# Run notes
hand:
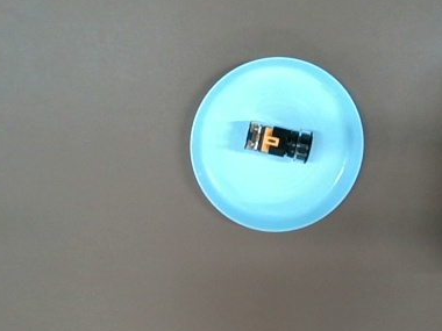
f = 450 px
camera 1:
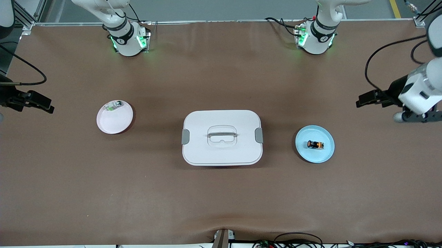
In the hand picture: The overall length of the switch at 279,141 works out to 0.065 meters.
